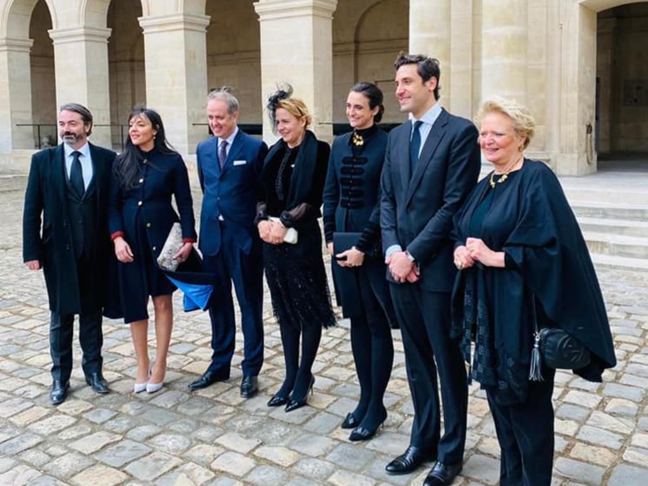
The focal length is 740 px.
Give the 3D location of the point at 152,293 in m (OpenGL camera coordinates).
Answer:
(-1.14, -0.34, -4.91)

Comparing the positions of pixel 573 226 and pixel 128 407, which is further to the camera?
pixel 128 407

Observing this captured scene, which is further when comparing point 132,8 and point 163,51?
point 132,8

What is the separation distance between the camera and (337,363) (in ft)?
18.1

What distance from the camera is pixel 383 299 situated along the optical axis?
3979 mm

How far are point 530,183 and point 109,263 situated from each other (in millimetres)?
3094

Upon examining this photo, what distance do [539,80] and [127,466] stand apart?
985 centimetres

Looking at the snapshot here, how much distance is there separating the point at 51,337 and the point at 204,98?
1243 cm

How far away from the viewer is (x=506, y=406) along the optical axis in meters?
3.10

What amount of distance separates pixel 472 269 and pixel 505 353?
0.38 meters

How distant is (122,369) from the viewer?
5.50m

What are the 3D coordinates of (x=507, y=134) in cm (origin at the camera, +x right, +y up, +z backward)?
(75, 44, -302)

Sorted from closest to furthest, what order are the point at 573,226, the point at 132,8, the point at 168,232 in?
the point at 573,226 < the point at 168,232 < the point at 132,8

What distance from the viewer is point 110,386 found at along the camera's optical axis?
5.15 metres

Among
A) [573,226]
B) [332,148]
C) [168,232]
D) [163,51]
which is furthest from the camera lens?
[163,51]

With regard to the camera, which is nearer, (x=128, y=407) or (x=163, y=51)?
(x=128, y=407)

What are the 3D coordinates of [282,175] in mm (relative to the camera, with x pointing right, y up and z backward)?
(-250, 409, -4461)

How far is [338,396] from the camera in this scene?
16.0 feet

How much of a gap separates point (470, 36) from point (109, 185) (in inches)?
340

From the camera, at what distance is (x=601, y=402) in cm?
471

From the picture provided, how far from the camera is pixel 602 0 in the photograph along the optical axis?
11.4 metres

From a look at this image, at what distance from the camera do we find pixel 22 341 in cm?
627

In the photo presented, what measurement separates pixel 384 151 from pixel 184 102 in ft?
42.7
